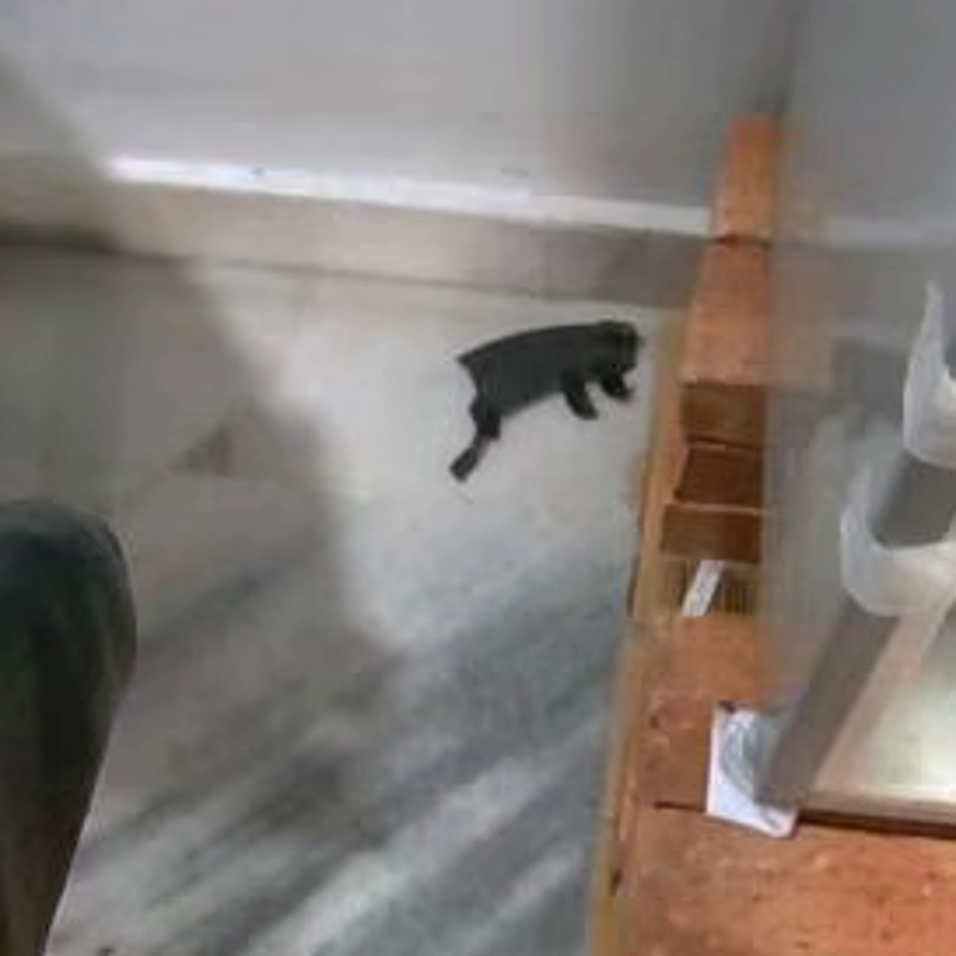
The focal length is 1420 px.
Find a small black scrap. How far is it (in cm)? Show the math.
Location: (562, 362)
Edge pixels: (471, 413), (638, 334)
Span in the image = √((638 - 471)² + (413 - 334)²) = 185 px
Actual span ≈ 12.8 cm
Depth = focal length · actual span / span in the image = 1420 · 12.8 / 185 = 98.2 cm
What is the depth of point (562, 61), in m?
0.830
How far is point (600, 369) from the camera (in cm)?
95.6
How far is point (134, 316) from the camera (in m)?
0.990
